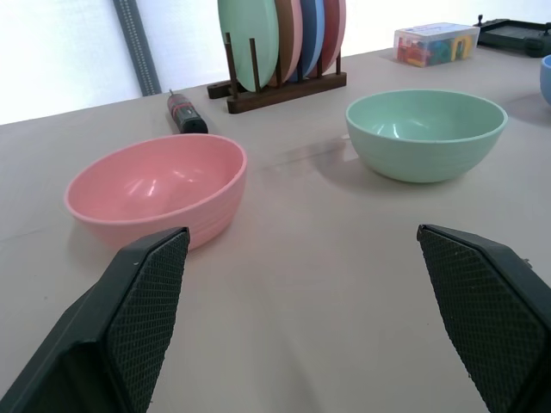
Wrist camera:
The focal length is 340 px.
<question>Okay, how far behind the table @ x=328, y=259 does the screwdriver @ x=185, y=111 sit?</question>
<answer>0.215 m.</answer>
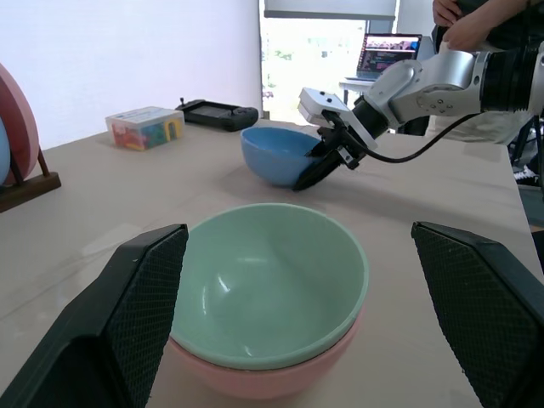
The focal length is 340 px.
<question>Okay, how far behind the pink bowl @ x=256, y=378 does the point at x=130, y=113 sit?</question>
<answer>0.540 m.</answer>
